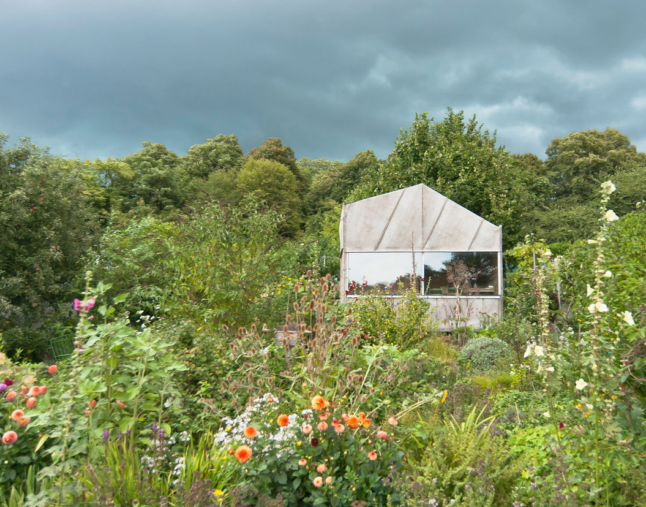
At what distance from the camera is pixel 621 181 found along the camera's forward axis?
20.9 meters

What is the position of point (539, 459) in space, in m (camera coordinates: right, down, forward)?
(1.46, 1.39, 3.06)

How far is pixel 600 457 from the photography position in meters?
2.27

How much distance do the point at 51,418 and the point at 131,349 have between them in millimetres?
629

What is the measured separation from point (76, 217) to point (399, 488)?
13.4 m

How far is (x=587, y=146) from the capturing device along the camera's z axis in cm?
2992

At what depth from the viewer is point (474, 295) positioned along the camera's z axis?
11.5 meters

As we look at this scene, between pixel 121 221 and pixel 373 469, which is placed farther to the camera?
pixel 121 221

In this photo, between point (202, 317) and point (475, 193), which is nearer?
point (202, 317)

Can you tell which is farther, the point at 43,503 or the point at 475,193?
the point at 475,193

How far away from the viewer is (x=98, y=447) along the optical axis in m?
2.71

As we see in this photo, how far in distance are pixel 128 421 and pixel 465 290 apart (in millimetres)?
9785

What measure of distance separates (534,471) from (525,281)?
8.73 meters

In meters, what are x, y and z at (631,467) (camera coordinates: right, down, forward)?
(1.58, 1.10, 2.32)

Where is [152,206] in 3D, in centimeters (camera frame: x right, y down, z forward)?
(-1154, -315, 3114)

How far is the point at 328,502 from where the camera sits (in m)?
2.60

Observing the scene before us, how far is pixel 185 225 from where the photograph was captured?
795 cm

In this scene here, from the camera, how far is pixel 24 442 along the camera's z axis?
9.84 feet

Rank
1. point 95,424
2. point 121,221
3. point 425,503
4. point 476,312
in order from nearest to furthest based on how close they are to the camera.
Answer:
point 425,503 → point 95,424 → point 476,312 → point 121,221

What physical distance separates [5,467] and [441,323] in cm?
903

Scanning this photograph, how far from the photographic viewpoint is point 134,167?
33651 mm

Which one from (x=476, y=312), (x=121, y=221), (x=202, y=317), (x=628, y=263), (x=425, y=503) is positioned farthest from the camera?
(x=121, y=221)

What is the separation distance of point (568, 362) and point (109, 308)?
3.42m
